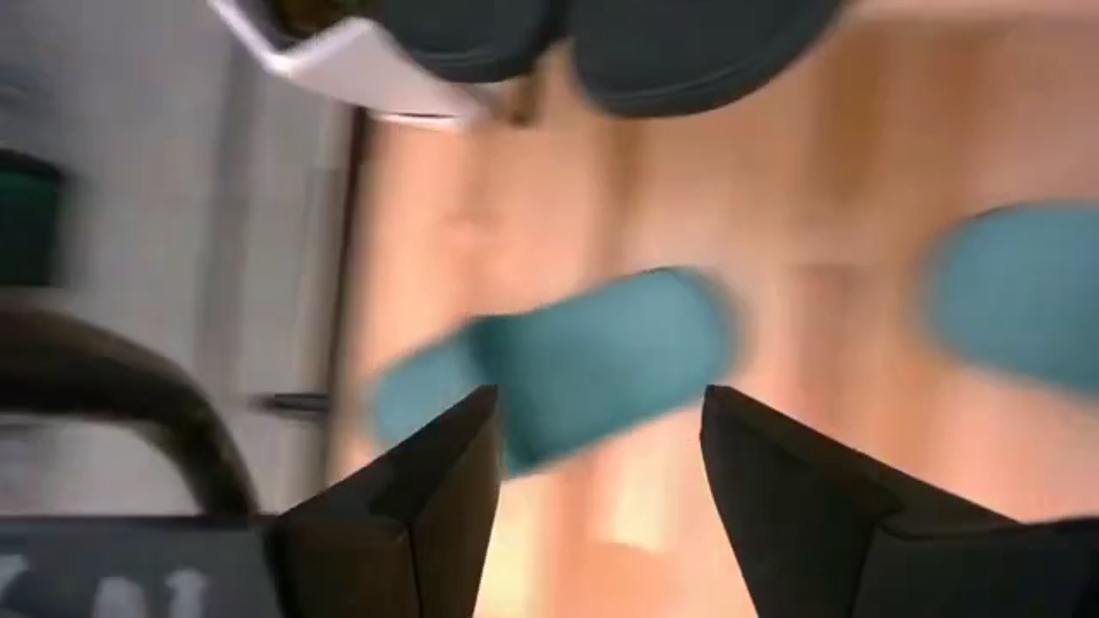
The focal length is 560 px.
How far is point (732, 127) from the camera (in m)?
0.336
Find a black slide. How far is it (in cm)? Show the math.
Location: (673, 57)
Endpoints: (574, 58), (794, 58)
Apparent size = 794 - 574 = 220 px
True size ≈ 6.9 cm
Distance = focal length * true size / apparent size = 560 * 6.9 / 220 = 17.6 cm
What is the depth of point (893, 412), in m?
0.294
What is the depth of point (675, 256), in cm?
34.5
